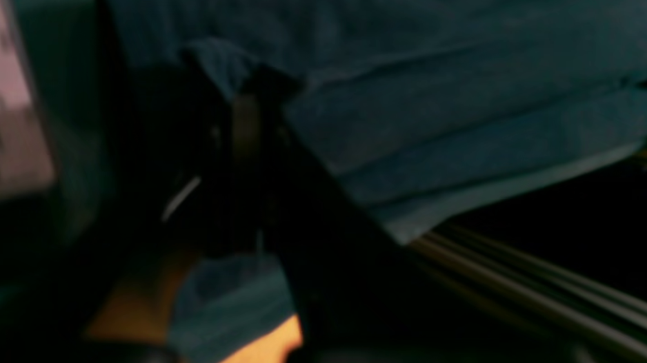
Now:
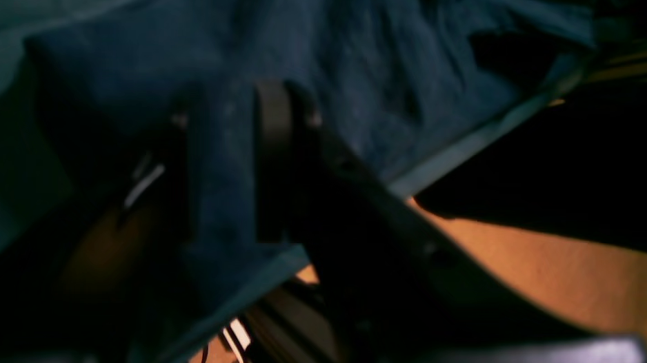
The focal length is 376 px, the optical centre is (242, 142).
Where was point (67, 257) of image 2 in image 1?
on the gripper
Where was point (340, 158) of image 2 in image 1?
on the gripper
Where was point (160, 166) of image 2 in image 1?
on the gripper
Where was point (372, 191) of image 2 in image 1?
on the gripper
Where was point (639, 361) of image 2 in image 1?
on the gripper
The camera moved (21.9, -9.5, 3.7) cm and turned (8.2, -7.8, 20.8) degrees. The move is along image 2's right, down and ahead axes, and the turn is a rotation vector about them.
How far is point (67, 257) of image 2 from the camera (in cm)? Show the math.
In image 1: it moves with the camera, so can't triangulate
Depth by eye ≈ 5.9 cm
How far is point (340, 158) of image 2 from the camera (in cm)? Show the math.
In image 1: it moves with the camera, so can't triangulate
Depth by eye ≈ 8.4 cm
